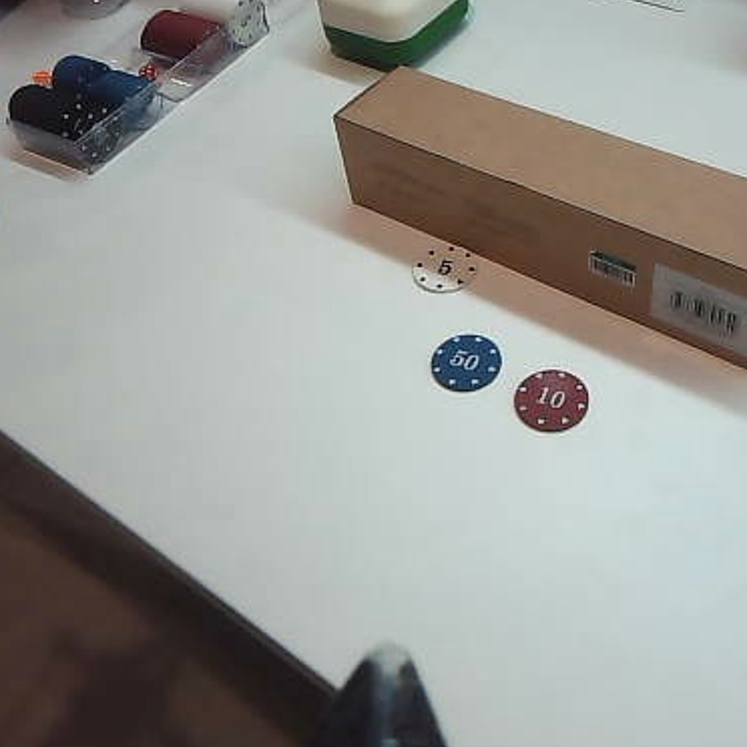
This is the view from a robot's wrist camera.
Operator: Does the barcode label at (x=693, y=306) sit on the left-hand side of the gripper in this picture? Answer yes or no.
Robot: no
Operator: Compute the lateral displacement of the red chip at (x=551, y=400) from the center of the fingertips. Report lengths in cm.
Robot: 4.4 centimeters right
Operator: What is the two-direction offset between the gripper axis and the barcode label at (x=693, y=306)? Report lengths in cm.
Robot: 11.6 centimeters right, 16.3 centimeters down
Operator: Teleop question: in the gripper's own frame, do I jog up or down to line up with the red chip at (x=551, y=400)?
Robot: down
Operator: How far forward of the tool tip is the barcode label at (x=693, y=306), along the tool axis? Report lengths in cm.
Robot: 34.2 centimeters
